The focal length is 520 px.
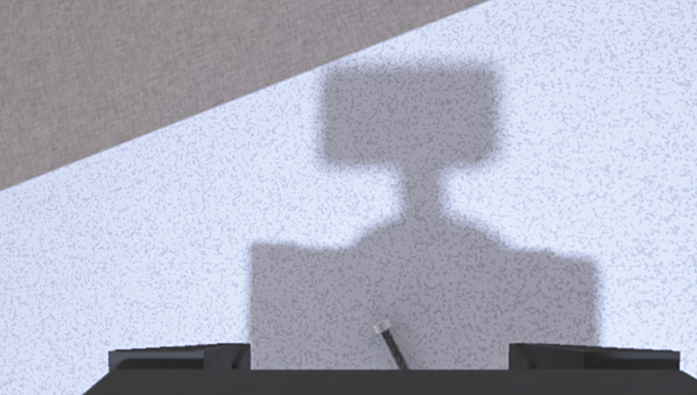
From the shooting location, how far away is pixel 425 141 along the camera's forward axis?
28.3 centimetres

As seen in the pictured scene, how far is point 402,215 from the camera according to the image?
0.915 ft

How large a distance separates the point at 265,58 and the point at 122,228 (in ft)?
3.197

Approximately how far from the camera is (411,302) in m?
0.271

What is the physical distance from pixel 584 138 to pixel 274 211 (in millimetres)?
168

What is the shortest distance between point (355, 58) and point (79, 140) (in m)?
1.194

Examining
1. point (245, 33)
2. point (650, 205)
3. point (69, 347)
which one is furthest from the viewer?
point (245, 33)

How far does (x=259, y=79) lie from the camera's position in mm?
1214

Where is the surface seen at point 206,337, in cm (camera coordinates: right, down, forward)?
(-7.9, 7.8, 28.9)

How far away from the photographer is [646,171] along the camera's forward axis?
260mm

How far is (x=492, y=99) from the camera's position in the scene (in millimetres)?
279

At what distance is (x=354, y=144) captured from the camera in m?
0.290

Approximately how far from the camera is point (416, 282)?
0.272m

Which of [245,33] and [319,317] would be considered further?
[245,33]

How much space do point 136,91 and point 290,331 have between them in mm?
1154

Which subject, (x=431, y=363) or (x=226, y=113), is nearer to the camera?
(x=431, y=363)

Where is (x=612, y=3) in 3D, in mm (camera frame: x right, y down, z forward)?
(139, -102, 275)

